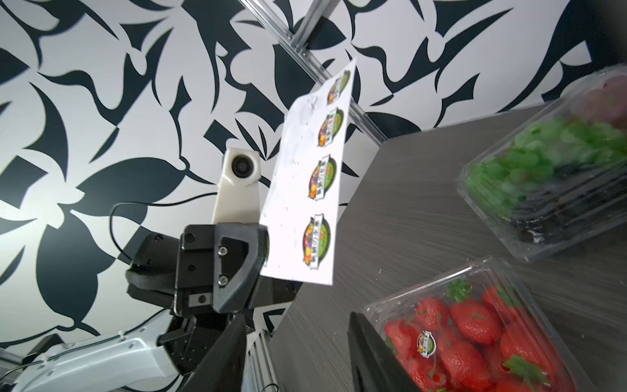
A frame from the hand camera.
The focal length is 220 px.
How far do the fingertips need to slide left or right to match up with the strawberry box at (467, 331)? Reply in plain English.
184 mm to the right, approximately.
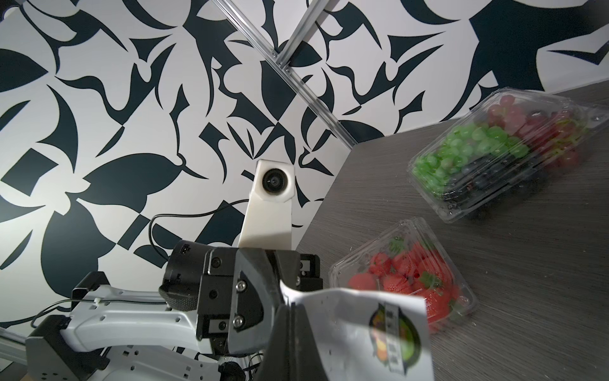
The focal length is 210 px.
How far do the fingertips need to slide left or right to match up with the strawberry box at (404, 264)? Reply in plain English.
178 mm to the right, approximately.
